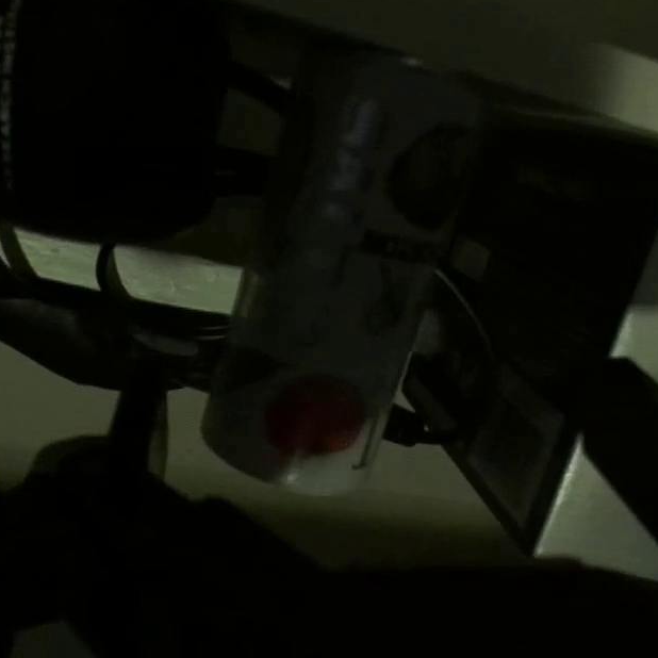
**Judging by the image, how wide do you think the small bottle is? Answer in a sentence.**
The small bottle measures 36mm across.

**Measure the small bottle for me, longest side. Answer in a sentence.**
The true length of the small bottle, not its pixel size, is 87mm.

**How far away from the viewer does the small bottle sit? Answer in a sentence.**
The camera depth at the small bottle is 147mm.

